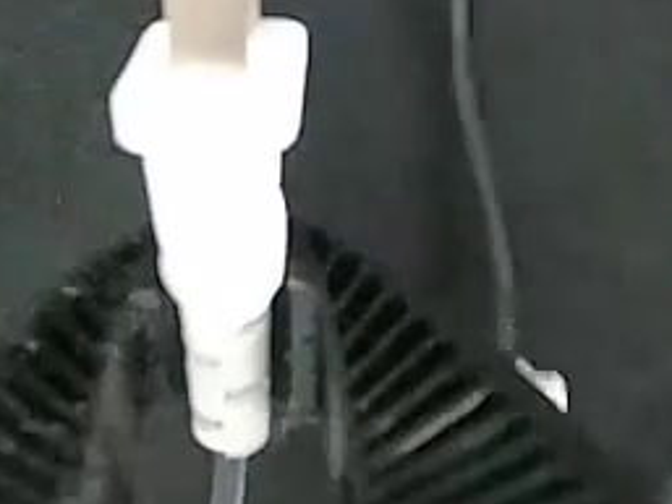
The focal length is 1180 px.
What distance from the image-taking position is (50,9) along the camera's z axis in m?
0.18

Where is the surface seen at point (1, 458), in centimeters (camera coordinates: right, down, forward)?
(-2.7, 1.6, 9.8)

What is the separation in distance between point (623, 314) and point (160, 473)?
91 mm

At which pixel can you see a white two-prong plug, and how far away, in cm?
[210, 108], 10.2 cm

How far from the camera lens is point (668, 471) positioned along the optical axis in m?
0.24

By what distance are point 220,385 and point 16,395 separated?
27 mm

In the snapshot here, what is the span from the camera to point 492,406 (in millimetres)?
106

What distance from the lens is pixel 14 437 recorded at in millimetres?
100

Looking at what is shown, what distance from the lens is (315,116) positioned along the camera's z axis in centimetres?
19.0

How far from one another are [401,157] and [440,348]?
0.09m

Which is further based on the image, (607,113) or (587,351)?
(587,351)

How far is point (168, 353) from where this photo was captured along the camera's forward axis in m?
0.12

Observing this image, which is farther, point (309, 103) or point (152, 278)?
point (309, 103)

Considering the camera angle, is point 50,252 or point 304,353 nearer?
point 304,353

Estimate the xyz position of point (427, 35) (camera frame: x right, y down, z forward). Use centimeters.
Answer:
(1.4, -3.4, 18.4)

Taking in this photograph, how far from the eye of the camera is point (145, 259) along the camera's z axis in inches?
4.92

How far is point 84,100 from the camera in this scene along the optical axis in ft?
0.61
